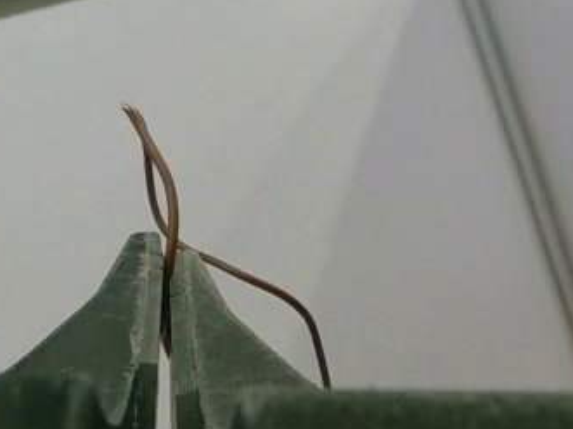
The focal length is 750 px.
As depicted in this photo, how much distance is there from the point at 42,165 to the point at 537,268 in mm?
660

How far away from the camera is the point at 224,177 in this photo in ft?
2.588

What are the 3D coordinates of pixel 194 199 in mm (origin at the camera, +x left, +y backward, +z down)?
(97, -769, -16)

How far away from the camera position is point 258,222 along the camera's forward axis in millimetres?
809

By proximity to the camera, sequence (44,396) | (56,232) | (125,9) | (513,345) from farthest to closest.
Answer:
(513,345) > (125,9) > (56,232) > (44,396)

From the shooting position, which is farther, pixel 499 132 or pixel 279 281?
pixel 499 132

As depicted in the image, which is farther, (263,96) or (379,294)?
(379,294)

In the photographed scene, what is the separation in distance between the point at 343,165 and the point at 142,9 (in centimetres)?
28.9

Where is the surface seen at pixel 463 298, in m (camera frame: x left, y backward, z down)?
(-0.208, -0.959, 0.100)

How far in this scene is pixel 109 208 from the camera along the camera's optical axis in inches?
28.36

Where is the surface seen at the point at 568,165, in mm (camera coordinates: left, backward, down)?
(-345, -990, -64)

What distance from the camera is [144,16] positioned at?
74.7 cm

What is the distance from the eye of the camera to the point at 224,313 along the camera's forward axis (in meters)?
0.107

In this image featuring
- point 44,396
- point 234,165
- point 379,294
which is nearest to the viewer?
point 44,396

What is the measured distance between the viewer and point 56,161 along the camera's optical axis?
27.25 inches

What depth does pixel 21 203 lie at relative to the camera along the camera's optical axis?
0.673 meters

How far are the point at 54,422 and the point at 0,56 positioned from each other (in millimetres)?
700

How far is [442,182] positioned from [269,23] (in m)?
0.295

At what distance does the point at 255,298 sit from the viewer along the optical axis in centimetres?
79.9

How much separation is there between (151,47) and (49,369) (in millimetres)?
705

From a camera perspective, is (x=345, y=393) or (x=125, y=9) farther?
(x=125, y=9)

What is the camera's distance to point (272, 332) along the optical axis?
2.650 ft

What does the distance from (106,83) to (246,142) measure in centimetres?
16.7
